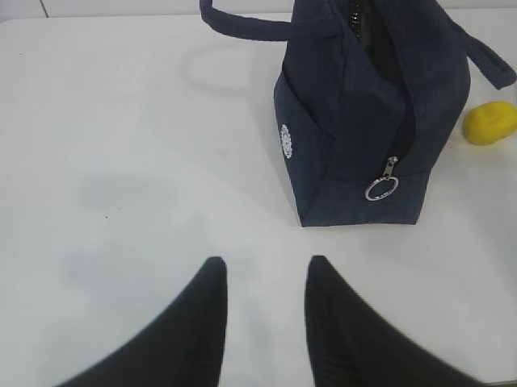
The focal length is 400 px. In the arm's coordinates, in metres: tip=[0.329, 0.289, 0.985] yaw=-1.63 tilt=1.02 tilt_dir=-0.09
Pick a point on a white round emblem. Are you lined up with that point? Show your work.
White round emblem: pixel (285, 141)
Spot straight below the gripper: below the image
Offset right in the image ≈ 0.034 m
Offset up in the image ≈ 0.233 m
Image right, in the arm's axes = (cos(yaw), sin(yaw)) = (cos(-1.63), sin(-1.63)) = (-0.059, -0.998)
Image up, in the arm's axes = (-sin(yaw), cos(yaw)) = (0.998, -0.059)
Move = offset right * image right + offset up * image up = 0.034 * (-0.059, -0.998) + 0.233 * (0.998, -0.059) = (0.231, -0.048) m
Goal = tip + move = (0.329, 0.289) + (0.231, -0.048) = (0.560, 0.241) m
Distance to move = sqrt(0.231^2 + (-0.048)^2) = 0.236 m
Lined up (within 0.02 m)? 0.236 >= 0.02, so no
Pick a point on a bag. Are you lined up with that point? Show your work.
Bag: pixel (363, 122)
Spot straight below the gripper: below the image
Offset right in the image ≈ 0.085 m
Offset up in the image ≈ 0.179 m
Image right, in the arm's axes = (cos(yaw), sin(yaw)) = (cos(-1.63), sin(-1.63)) = (-0.059, -0.998)
Image up, in the arm's axes = (-sin(yaw), cos(yaw)) = (0.998, -0.059)
Move = offset right * image right + offset up * image up = 0.085 * (-0.059, -0.998) + 0.179 * (0.998, -0.059) = (0.174, -0.095) m
Goal = tip + move = (0.329, 0.289) + (0.174, -0.095) = (0.503, 0.194) m
Distance to move = sqrt(0.174^2 + (-0.095)^2) = 0.198 m
Lined up (within 0.02 m)? 0.198 >= 0.02, so no
